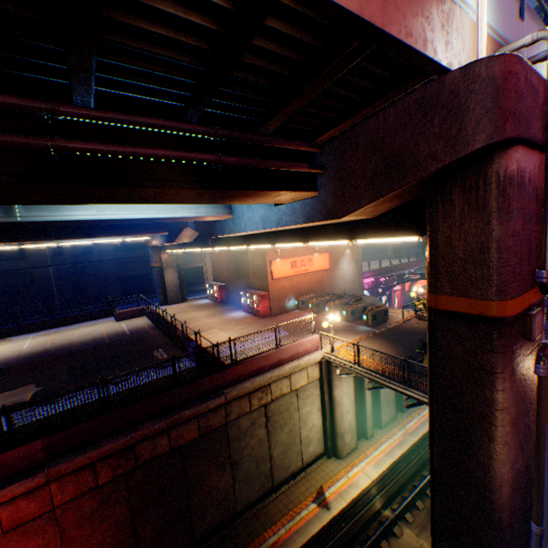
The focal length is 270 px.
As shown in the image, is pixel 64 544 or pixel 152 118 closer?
pixel 152 118

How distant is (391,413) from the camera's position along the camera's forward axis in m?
18.2

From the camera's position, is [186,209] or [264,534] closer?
[186,209]

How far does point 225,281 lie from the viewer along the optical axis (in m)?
29.9

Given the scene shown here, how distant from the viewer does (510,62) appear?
4.41 m

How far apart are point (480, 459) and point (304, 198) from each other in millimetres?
7849

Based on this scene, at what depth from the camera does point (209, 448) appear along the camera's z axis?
462 inches

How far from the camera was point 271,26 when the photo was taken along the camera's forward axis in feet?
12.4

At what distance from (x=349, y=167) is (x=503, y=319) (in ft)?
15.2

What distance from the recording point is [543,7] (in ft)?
23.3

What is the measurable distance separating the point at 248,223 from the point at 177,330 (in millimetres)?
10291

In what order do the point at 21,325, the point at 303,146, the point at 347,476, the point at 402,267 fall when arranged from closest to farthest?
the point at 303,146, the point at 347,476, the point at 21,325, the point at 402,267

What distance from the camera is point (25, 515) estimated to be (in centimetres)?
834

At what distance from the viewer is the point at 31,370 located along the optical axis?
16359 mm

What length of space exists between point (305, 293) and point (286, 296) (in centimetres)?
218

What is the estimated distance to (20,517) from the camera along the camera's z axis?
8281 millimetres

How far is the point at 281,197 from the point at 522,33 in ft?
23.3

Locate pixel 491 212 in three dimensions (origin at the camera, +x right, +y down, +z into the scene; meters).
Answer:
(4.02, -1.13, 5.07)

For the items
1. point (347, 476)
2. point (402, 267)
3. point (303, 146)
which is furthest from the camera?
point (402, 267)

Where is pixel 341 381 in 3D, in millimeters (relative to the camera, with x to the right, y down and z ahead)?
(3708, 5929, 15117)

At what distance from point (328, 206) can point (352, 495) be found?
14122 millimetres

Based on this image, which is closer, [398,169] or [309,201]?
[398,169]

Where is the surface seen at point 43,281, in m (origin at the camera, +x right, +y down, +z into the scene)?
(-28.27, 0.89, 33.56)
